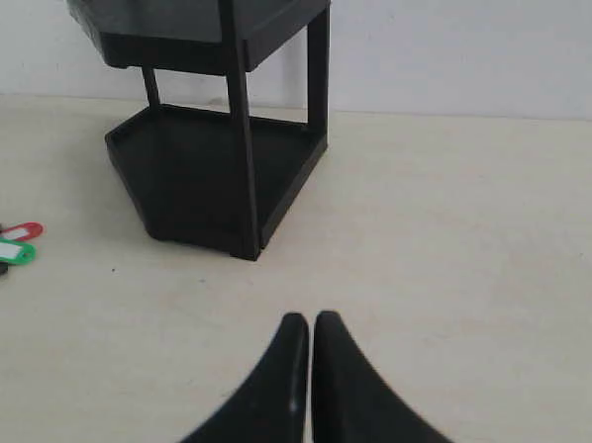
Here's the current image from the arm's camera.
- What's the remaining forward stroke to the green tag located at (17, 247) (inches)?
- 11.1 inches
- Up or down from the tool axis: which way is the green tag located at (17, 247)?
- down
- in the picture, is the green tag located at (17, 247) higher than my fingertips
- yes
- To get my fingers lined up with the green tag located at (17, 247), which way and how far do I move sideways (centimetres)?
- left 24.7 centimetres
